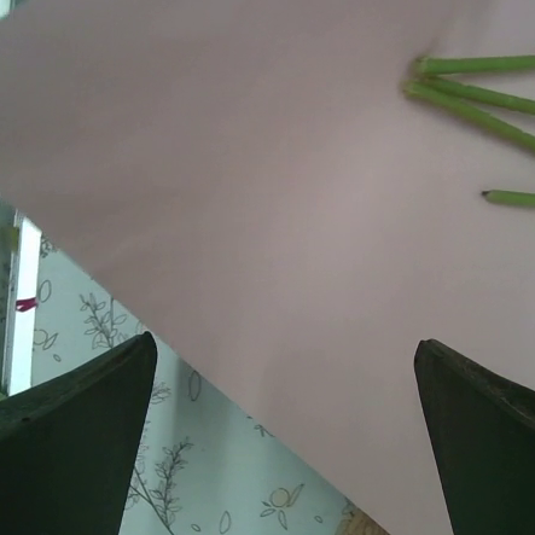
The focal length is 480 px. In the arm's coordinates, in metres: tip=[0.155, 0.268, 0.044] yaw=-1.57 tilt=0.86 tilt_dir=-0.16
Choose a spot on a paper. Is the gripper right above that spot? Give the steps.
Paper: pixel (227, 156)
Going straight down, the gripper lands at: (269, 335)
Offset right in the picture: about -0.017 m
Offset up in the picture: about 0.067 m
Picture right, in the arm's axes = (cos(yaw), sin(yaw)) = (cos(-1.57), sin(-1.57)) = (0.001, -1.000)
Picture up, in the arm's axes = (-sin(yaw), cos(yaw)) = (1.000, 0.001)
Move = offset right * picture right + offset up * picture up = -0.017 * (0.001, -1.000) + 0.067 * (1.000, 0.001) = (0.067, 0.017) m
Goal = tip + move = (0.155, 0.268) + (0.067, 0.017) = (0.222, 0.285) m
Length of the move = sqrt(0.067^2 + 0.017^2) = 0.069 m
Lined up (within 0.02 m)? 0.069 >= 0.02, so no
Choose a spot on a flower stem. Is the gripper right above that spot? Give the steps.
Flower stem: pixel (425, 67)
Going straight down, the gripper lands at: (269, 335)
Offset right in the picture: about 0.059 m
Offset up in the picture: about 0.104 m
Picture right, in the arm's axes = (cos(yaw), sin(yaw)) = (cos(-1.57), sin(-1.57)) = (0.001, -1.000)
Picture up, in the arm's axes = (-sin(yaw), cos(yaw)) = (1.000, 0.001)
Move = offset right * picture right + offset up * picture up = 0.059 * (0.001, -1.000) + 0.104 * (1.000, 0.001) = (0.104, -0.059) m
Goal = tip + move = (0.155, 0.268) + (0.104, -0.059) = (0.259, 0.209) m
Length of the move = sqrt(0.104^2 + (-0.059)^2) = 0.120 m
Lined up (within 0.02 m)? 0.120 >= 0.02, so no
